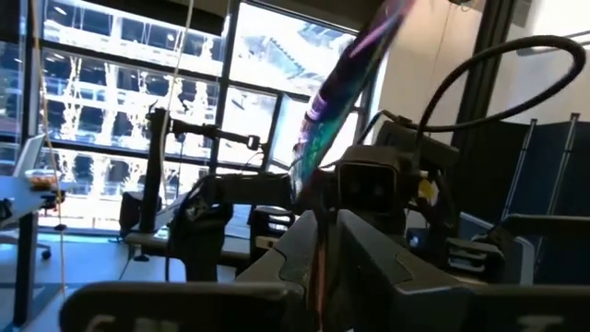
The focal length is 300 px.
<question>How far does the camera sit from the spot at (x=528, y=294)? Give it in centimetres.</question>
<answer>3.5</answer>
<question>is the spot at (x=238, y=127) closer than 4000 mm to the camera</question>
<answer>yes</answer>
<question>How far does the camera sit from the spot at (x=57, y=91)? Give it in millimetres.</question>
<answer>2692</answer>
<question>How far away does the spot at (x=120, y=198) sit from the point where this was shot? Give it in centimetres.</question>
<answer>295.7</answer>
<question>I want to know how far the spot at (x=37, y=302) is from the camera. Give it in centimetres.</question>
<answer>187.1</answer>
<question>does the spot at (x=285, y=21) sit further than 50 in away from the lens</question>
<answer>yes</answer>
